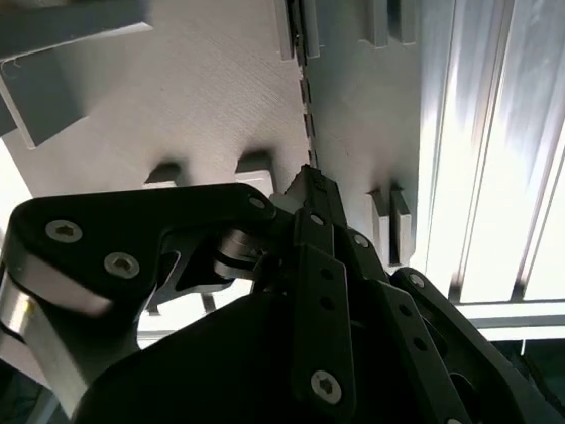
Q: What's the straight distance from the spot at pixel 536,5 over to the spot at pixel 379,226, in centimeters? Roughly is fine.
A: ~11 cm
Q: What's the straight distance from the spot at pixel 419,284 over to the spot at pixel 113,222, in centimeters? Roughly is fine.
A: ~9 cm
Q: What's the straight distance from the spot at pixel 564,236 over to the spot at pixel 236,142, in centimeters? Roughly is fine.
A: ~19 cm
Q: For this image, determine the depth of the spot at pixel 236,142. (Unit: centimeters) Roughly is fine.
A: Looks like 20 cm.
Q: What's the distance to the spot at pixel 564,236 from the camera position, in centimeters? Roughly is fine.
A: 22 cm or so.
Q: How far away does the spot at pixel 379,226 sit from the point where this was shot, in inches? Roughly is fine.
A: Roughly 8 in from the viewpoint.
